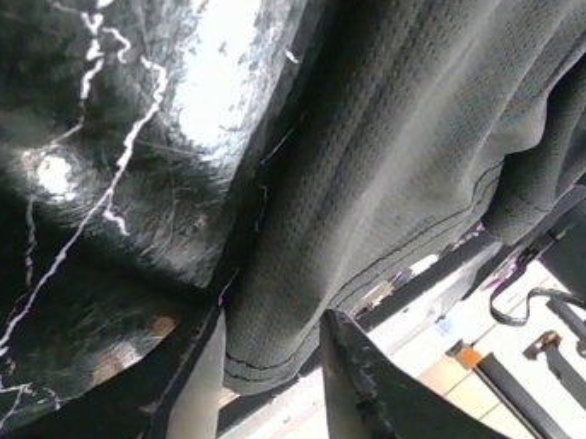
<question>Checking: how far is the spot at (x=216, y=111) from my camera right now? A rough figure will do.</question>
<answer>Roughly 4 in.</answer>
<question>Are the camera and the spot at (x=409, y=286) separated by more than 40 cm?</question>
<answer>no</answer>
